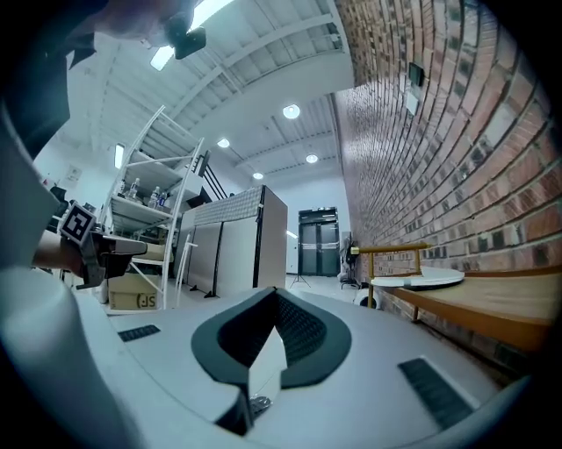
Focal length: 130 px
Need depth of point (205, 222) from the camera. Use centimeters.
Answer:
approximately 250.0 cm
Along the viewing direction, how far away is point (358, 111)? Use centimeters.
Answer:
approximately 119.1 cm
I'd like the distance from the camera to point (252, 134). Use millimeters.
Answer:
approximately 5038 mm
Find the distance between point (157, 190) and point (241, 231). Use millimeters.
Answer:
approximately 1201 mm
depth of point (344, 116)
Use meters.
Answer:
approximately 2.106 m
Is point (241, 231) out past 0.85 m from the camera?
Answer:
yes
